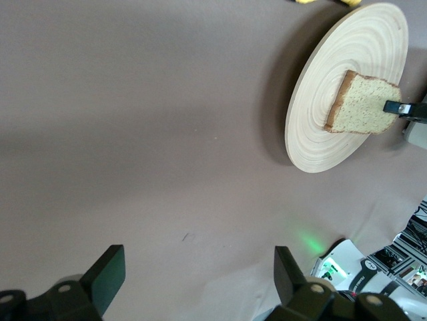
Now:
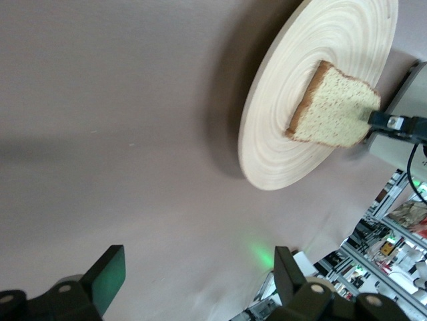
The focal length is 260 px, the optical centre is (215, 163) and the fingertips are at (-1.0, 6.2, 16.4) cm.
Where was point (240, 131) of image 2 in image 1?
[285, 128]
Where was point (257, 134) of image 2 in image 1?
[298, 130]
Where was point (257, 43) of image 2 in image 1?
[296, 62]
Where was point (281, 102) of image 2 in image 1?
[315, 104]
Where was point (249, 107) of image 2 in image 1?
[292, 110]
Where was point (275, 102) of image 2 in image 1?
[311, 105]
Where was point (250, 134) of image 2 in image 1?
[293, 130]
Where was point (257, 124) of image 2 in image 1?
[298, 122]
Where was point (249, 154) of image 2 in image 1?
[294, 146]
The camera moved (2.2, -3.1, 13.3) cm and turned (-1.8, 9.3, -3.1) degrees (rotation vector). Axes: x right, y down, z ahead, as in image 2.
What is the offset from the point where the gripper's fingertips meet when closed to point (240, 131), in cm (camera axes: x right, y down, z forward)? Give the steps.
Match in image 1: (285, 128)
Lens distortion: small
Corrected for the turn = (285, 128) rotated by (1.8, -9.3, 3.1) degrees = (243, 123)
Parallax in y = 123 - 131 = -8 px, too small to triangulate
Depth by eye ≈ 28.5 cm
Right of the camera = (x - centre x) * depth / focal length = (240 - 215) * 28.5 / 260 = 2.7 cm
Down from the camera = (y - centre y) * depth / focal length = (131 - 163) * 28.5 / 260 = -3.5 cm
From the fingertips = (right, down, depth) - fingertips = (2.7, -3.5, 28.5) - (-1.0, 6.2, 16.4) = (3.7, -9.7, 12.1) cm
Would closing now pinch that exact spot? no
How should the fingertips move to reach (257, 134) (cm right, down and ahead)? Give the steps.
Match in image 1: (298, 130)
Lens distortion: small
Corrected for the turn = (298, 130) rotated by (1.8, -9.3, 3.1) degrees = (255, 126)
Parallax in y = 126 - 134 = -8 px, too small to triangulate
Depth by eye ≈ 33.4 cm
Right of the camera = (x - centre x) * depth / focal length = (257 - 215) * 33.4 / 260 = 5.4 cm
Down from the camera = (y - centre y) * depth / focal length = (134 - 163) * 33.4 / 260 = -3.7 cm
From the fingertips = (right, down, depth) - fingertips = (5.4, -3.7, 33.4) - (-1.0, 6.2, 16.4) = (6.4, -9.9, 17.0) cm
Would closing now pinch that exact spot? no
